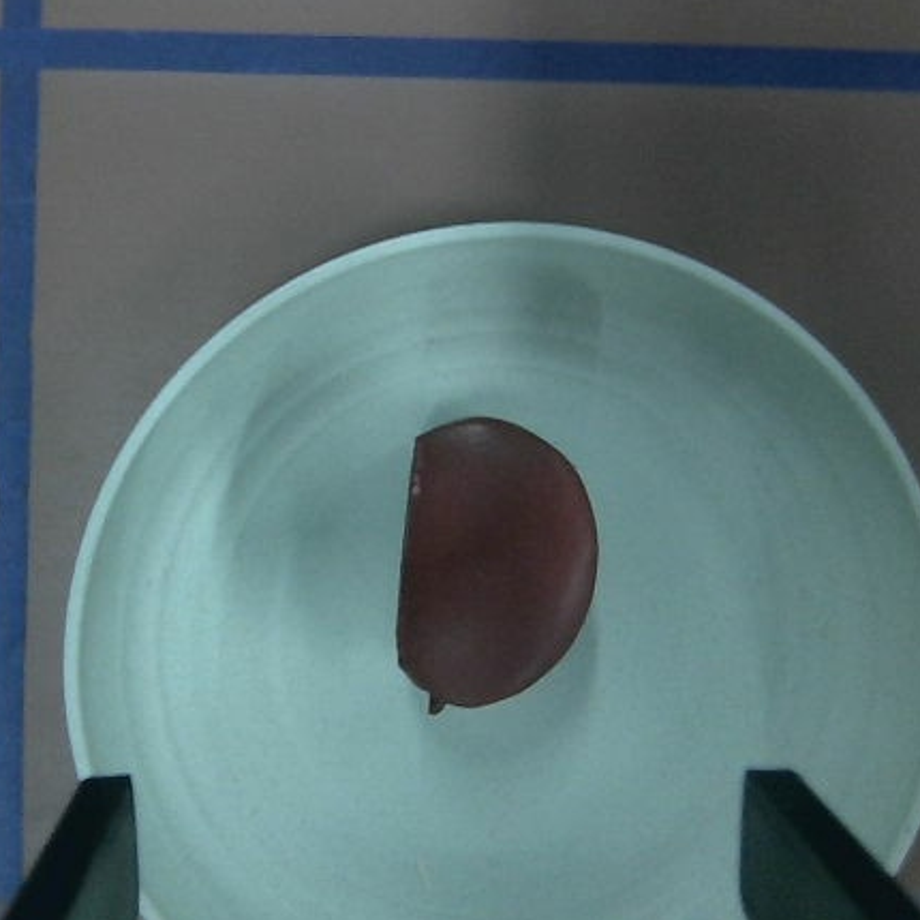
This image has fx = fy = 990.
- In the eye-in-hand camera, how far vertically is the dark reddish-brown bun at (495, 561) from the gripper's approach line? (in centimetres) Answer in JSON. Use signs: + is up.
- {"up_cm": 2.7}
- Would you need to slide right to line up with the dark reddish-brown bun at (495, 561)? Answer in JSON.
- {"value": true}
- Q: lateral offset of the pale green plate at (264, 568) from the end effector's fingertips. (in centimetres) Answer in JSON. Count right as positive.
- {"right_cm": -3.5}
- how far ahead of the gripper tips is the dark reddish-brown bun at (495, 561) along its axis
(in centimetres) Answer in JSON.
- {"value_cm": 4.9}
- From the fingertips, how far forward (along the gripper axis) is the pale green plate at (264, 568)? (in centimetres) Answer in JSON.
- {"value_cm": 8.5}
